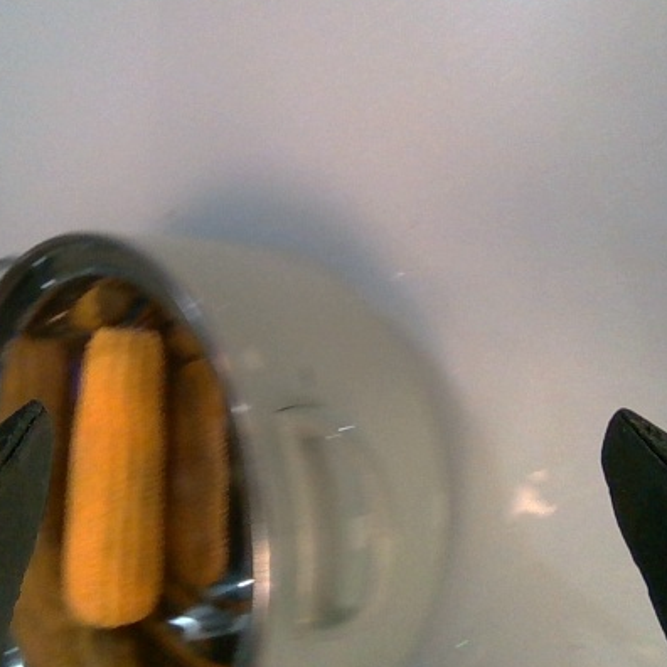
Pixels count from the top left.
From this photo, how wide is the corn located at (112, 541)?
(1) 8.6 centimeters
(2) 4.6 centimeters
(2) 4.6 centimeters
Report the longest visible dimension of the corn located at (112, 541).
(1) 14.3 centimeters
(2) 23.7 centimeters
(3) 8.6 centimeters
(1) 14.3 centimeters
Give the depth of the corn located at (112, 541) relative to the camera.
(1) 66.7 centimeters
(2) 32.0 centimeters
(2) 32.0 centimeters
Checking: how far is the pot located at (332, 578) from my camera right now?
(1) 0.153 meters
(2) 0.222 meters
(2) 0.222 meters
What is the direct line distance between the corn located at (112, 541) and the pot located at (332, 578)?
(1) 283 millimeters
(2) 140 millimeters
(2) 140 millimeters
